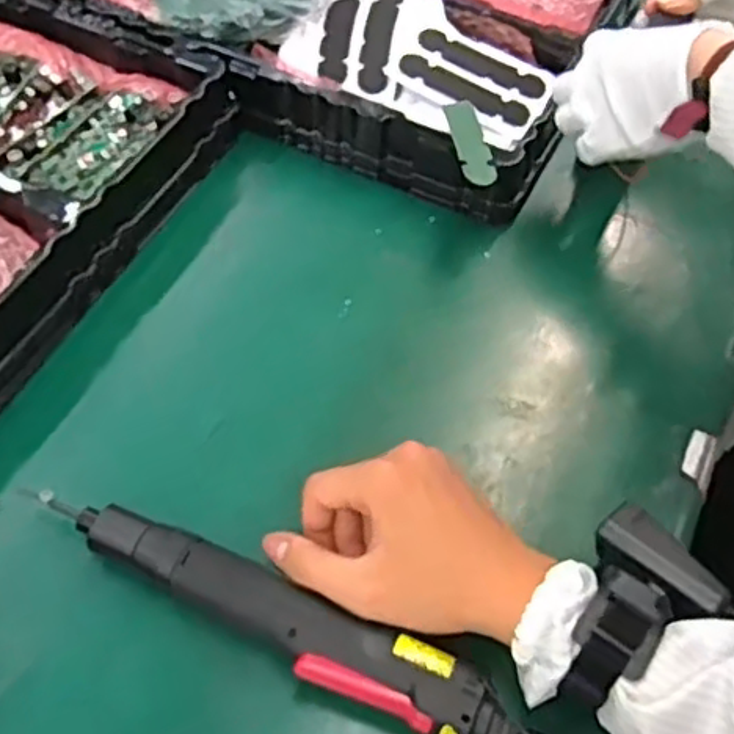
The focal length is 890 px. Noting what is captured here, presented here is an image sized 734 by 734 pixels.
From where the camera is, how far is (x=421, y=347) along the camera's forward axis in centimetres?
58.4

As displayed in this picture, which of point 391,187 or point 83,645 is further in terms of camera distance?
point 391,187

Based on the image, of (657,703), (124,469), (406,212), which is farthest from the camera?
(406,212)

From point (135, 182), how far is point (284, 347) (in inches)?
5.75

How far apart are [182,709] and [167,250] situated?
0.992 ft

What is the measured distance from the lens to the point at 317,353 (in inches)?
23.02

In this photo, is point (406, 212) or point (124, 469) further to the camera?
point (406, 212)

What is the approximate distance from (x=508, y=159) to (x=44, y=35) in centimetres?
36.0

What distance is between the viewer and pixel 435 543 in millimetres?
442

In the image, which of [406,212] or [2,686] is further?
[406,212]

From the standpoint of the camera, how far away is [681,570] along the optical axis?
0.45 metres

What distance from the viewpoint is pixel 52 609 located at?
18.65 inches

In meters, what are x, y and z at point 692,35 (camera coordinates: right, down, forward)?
(0.199, -0.203, 0.523)

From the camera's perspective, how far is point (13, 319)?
1.742 ft

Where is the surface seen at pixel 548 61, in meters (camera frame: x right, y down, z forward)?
(0.147, -0.247, 0.697)

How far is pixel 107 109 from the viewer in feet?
2.06

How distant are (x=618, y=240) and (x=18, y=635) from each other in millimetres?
460

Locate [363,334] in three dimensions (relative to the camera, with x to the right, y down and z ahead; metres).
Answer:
(-0.002, -0.023, 0.592)

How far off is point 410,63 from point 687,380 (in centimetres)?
31.4

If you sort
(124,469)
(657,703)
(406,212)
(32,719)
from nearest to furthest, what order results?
(657,703) → (32,719) → (124,469) → (406,212)

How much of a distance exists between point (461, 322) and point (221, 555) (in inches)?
8.90

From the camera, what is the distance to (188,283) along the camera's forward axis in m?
0.61

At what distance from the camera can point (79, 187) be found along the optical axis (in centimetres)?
59.6
